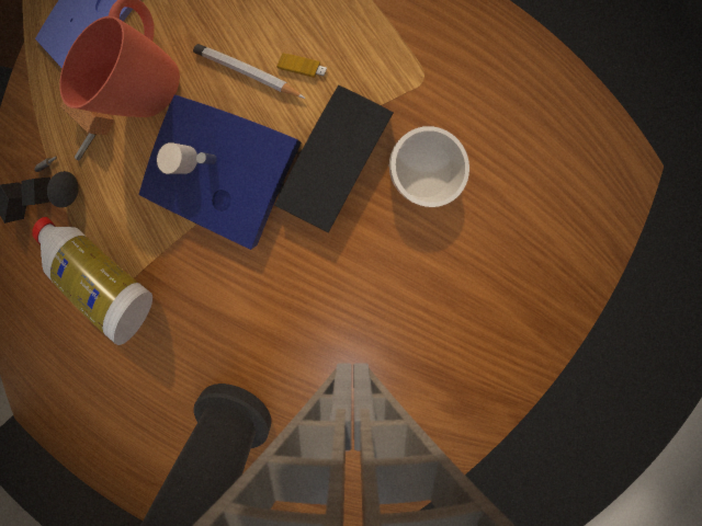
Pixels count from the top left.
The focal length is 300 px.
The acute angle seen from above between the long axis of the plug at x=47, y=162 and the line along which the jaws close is 5°.
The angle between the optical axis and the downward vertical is 15°.
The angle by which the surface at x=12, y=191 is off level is 90°.
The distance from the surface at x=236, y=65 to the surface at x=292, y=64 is 1.9 inches.
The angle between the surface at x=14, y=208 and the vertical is 0°.
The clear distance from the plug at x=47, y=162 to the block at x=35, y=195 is 0.3 inches.
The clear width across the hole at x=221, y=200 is 0.7 inches.
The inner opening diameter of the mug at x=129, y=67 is 2.8 inches.
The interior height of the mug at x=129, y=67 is 3.3 inches.
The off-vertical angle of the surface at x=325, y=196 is 90°.
